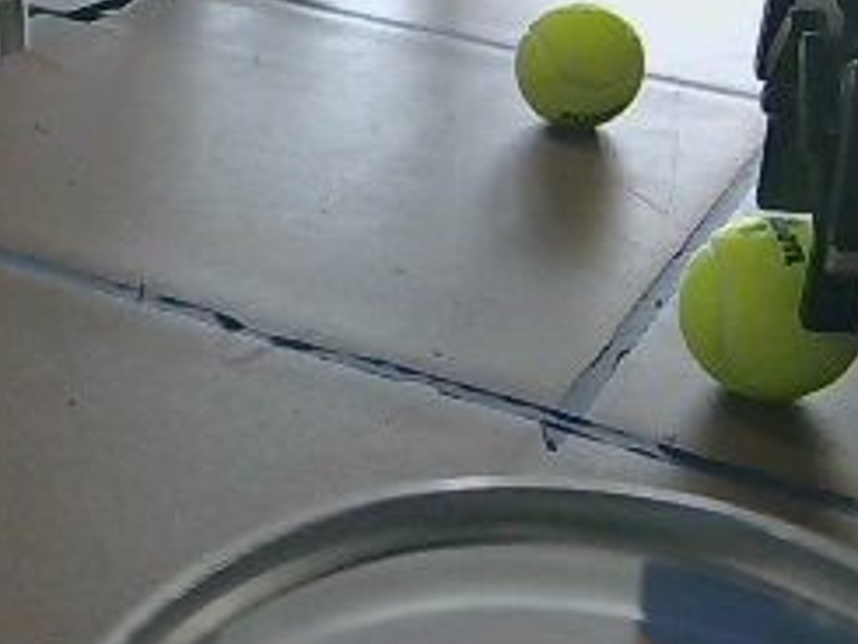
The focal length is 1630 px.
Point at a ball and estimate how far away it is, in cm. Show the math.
Position in the image: (747, 341)
Opposite edges: (725, 228), (797, 396)
Span in the image = sqrt((797 - 725)^2 + (396 - 228)^2) = 183 px
Physical span ≈ 6.4 cm
Distance from the camera = focal length * physical span / span in the image = 1630 * 6.4 / 183 = 57.0 cm
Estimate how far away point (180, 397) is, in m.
0.573
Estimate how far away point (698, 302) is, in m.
0.584
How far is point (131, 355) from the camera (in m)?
0.600
